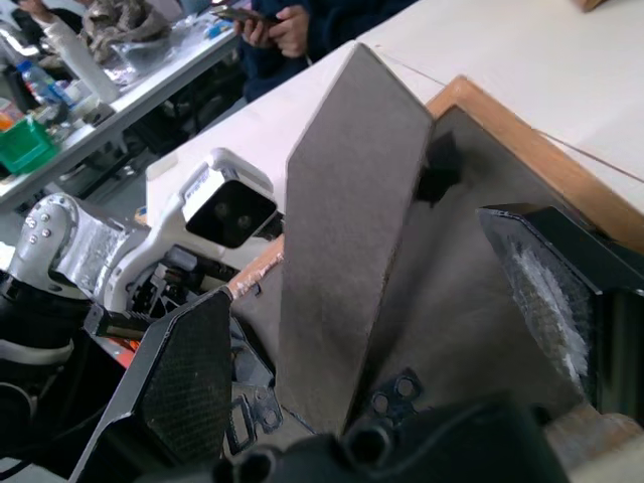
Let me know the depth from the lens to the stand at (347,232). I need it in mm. approximately 106 millimetres
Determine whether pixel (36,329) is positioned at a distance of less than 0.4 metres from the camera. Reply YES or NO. YES
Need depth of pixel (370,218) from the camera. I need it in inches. approximately 4.0 inches
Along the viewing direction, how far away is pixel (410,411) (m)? approximately 0.123 metres
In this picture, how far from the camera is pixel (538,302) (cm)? approximately 7.9 centimetres
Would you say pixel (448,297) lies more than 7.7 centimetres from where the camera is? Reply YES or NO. YES
